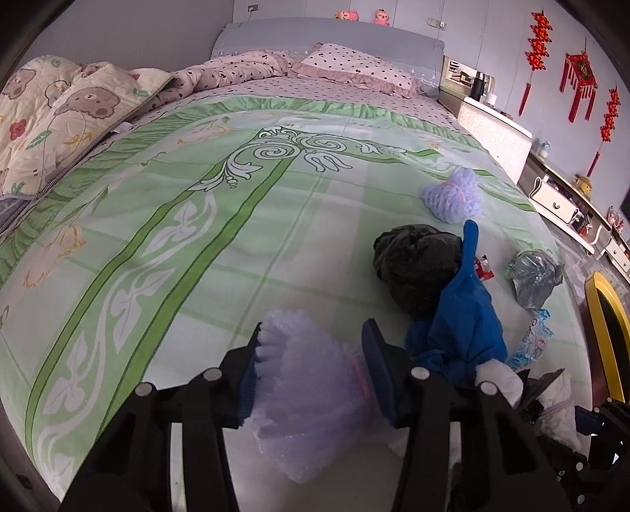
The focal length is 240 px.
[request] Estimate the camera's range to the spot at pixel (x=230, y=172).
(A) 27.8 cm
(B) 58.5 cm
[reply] (A)
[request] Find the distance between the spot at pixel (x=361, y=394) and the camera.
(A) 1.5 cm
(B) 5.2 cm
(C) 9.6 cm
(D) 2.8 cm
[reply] (C)
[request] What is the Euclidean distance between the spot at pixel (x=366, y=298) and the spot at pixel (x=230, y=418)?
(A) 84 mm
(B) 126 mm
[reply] (B)
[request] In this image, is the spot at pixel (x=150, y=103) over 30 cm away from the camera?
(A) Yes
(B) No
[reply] (A)
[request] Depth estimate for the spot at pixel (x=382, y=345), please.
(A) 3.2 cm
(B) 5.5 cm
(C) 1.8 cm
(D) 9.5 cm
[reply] (D)
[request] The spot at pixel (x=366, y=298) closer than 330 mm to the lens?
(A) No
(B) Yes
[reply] (B)
